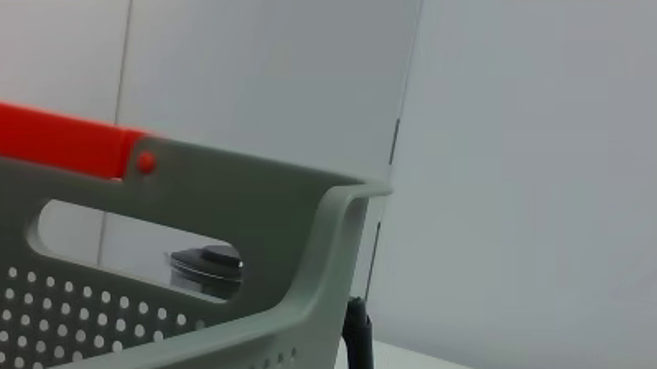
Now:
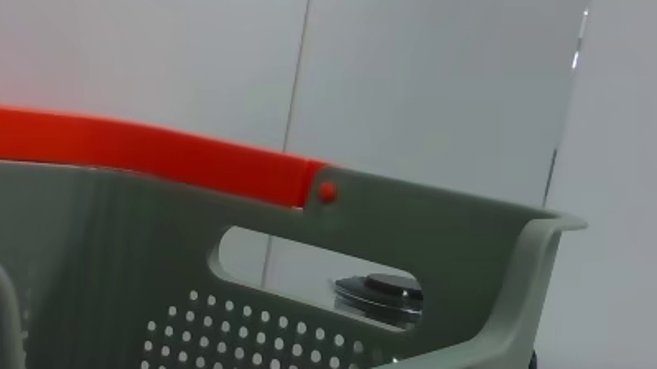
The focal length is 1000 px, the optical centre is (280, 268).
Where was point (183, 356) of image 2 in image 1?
[4, 336]
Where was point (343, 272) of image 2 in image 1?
[176, 245]
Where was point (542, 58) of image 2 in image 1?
[381, 28]
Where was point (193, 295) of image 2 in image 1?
[12, 272]
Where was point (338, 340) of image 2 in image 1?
[161, 313]
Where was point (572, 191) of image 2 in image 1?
[414, 160]
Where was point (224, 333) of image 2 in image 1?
[46, 310]
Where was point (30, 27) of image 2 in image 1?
out of view
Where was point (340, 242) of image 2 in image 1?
[159, 214]
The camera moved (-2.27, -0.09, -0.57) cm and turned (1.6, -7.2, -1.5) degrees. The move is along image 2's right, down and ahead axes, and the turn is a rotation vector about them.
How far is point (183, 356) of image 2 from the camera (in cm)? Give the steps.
Match in image 1: (4, 336)
Lens distortion: small
Without the rotation = (4, 336) rotated by (-1.6, 7.2, 1.5) degrees = (133, 357)
Disparity in x = 133 − 183 = -50 px
Pixels from centre = 133 − 280 = -147 px
Depth = (focal length × move right − pixels from centre × move ahead) / disparity = (1000 × (-2.27) − (-147) × (-0.57)) / (-50) = (-2270 − 83.79) / (-50) = -2353.79 / (-50) = 47.1 cm
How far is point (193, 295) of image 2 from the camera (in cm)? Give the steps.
Match in image 1: (12, 272)
Lens distortion: small
Without the rotation = (12, 272) rotated by (-1.6, 7.2, 1.5) degrees = (143, 294)
Disparity in x = 143 − 193 = -50 px
Pixels from centre = 143 − 280 = -137 px
Depth = (focal length × move right − pixels from centre × move ahead) / disparity = (1000 × (-2.27) − (-137) × (-0.57)) / (-50) = (-2270 − 78.09) / (-50) = -2348.09 / (-50) = 47.0 cm
